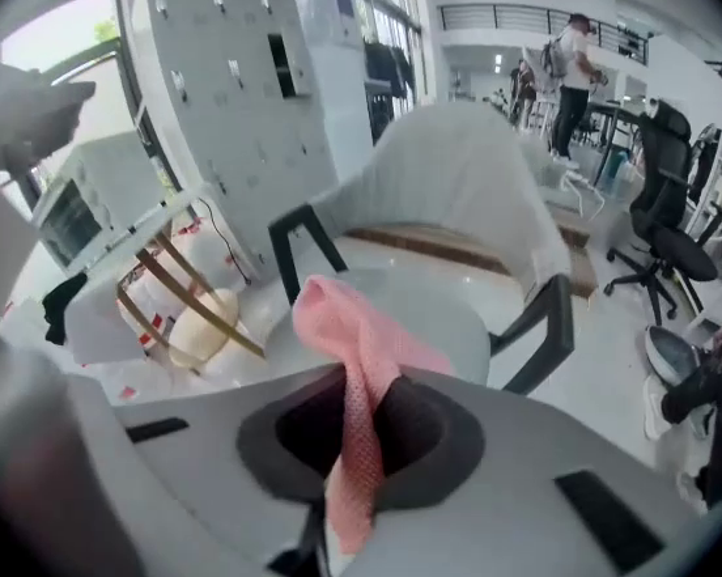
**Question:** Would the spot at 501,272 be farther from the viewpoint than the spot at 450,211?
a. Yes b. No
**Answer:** a

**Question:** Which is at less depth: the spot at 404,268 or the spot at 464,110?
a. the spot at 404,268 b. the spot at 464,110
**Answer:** b

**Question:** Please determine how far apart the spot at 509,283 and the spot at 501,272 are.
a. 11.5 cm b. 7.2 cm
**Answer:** b

